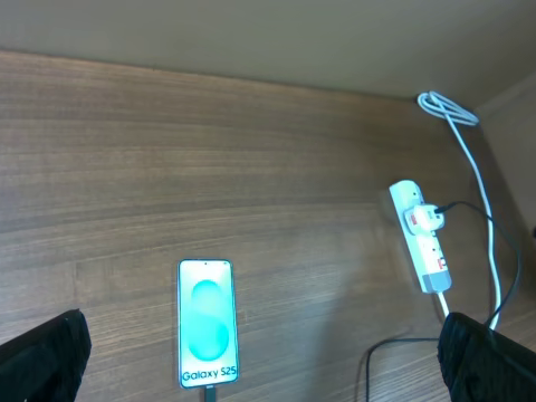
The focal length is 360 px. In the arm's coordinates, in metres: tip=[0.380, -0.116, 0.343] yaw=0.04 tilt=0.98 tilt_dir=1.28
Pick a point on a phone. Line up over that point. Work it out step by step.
Phone: pixel (208, 352)
Spot straight below the gripper: (124, 361)
Gap right in the picture ≈ 0.092 m
Gap up in the picture ≈ 0.012 m
Picture right, in the arm's axes = (cos(yaw), sin(yaw)) = (cos(0.04), sin(0.04)) = (0.999, 0.040)
Picture up, in the arm's axes = (-sin(yaw), cos(yaw)) = (-0.040, 0.999)
Move = gap right * picture right + gap up * picture up = 0.092 * (0.999, 0.040) + 0.012 * (-0.040, 0.999) = (0.091, 0.016) m
New position = tip + move = (0.380, -0.116) + (0.091, 0.016) = (0.471, -0.100) m
Distance to move = sqrt(0.091^2 + 0.016^2) = 0.092 m
Already lined up (within 0.02 m)? 0.092 >= 0.02, so no
